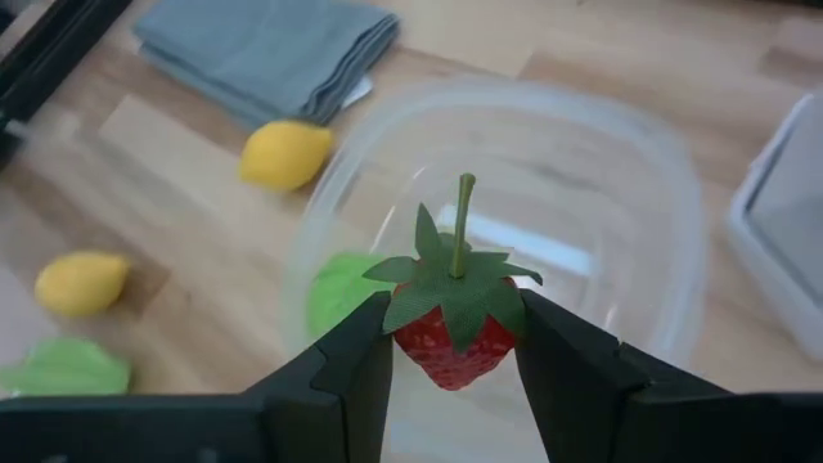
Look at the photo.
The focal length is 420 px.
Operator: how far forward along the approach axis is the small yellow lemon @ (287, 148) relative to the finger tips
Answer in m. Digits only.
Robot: 0.158
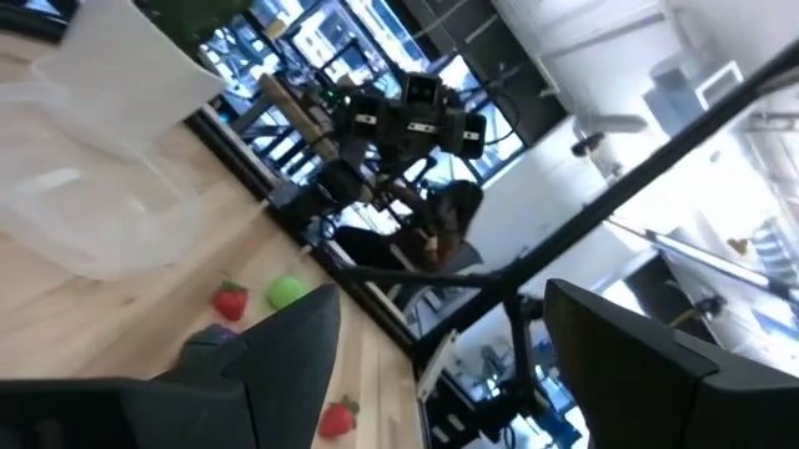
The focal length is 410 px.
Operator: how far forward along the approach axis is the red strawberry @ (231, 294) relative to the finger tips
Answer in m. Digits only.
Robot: 0.272
